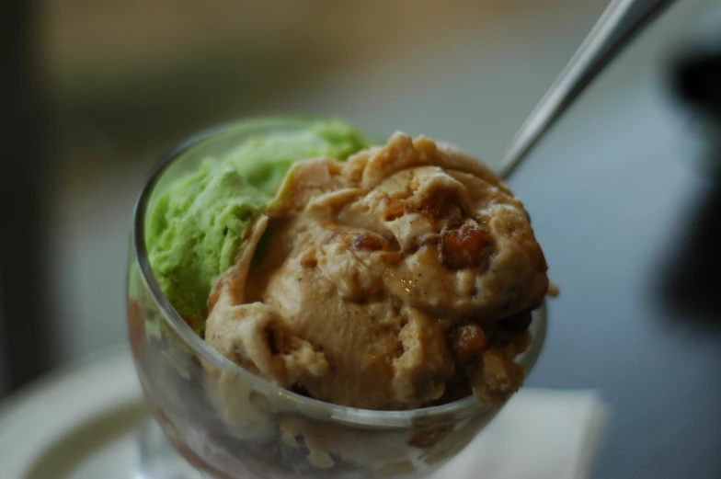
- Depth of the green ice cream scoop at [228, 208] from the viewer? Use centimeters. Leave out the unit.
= 23.3
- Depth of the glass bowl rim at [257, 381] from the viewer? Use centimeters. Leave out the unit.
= 20.9
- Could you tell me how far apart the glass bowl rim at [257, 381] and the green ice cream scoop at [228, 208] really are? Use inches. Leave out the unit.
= 1.6
